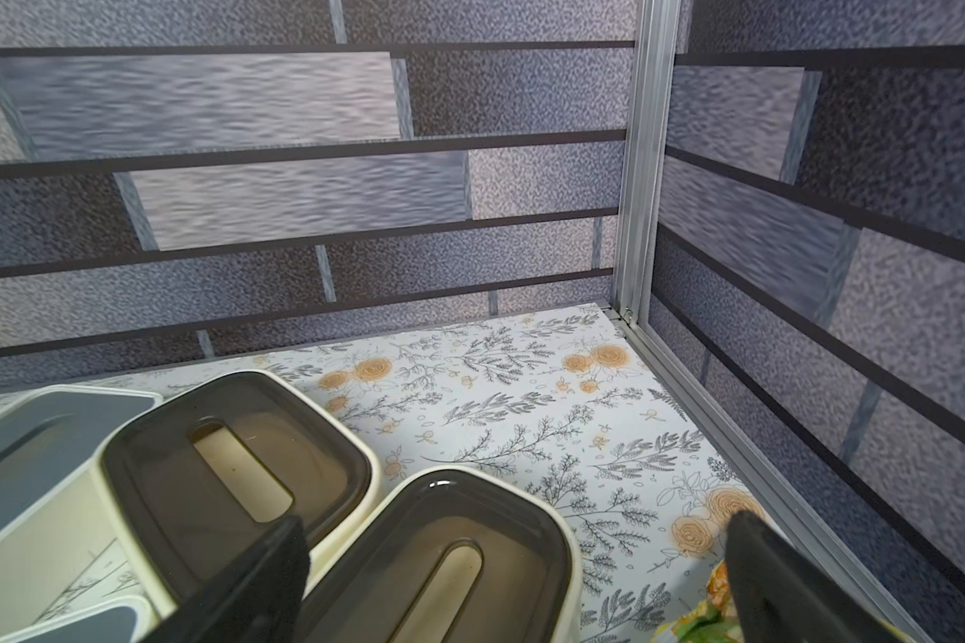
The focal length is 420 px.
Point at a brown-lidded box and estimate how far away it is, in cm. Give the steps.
Position in the image: (477, 523)
Opposite edges: (330, 568), (579, 568)
Span in pixels = 579 - 330 = 249 px
True span ≈ 12.5 cm
Distance = focal length * true span / span in pixels = 420 * 12.5 / 249 = 21.1 cm
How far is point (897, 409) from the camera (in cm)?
28.7
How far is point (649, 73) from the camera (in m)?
0.508
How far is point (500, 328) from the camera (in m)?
0.539
